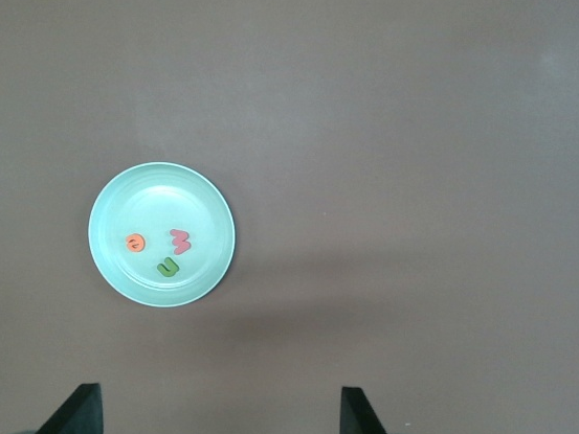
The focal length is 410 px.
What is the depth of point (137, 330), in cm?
59.6
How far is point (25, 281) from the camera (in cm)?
58.7
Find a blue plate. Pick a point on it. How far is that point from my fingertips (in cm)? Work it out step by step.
Where the fingertips would meet: at (225, 394), depth ≈ 16.4 cm
Blue plate: at (161, 229), depth ≈ 56.7 cm
Forward = object depth - fingertip depth = 56.7 - 16.4 = 40.3 cm
Right of the fingertips ≈ -11.5 cm
Down from the fingertips ≈ -8.5 cm
Distance = sqrt(forward^2 + right^2 + down^2) = sqrt(40.3^2 + (-11.5)^2 + (-8.5)^2) = 42.8 cm
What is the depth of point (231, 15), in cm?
52.2
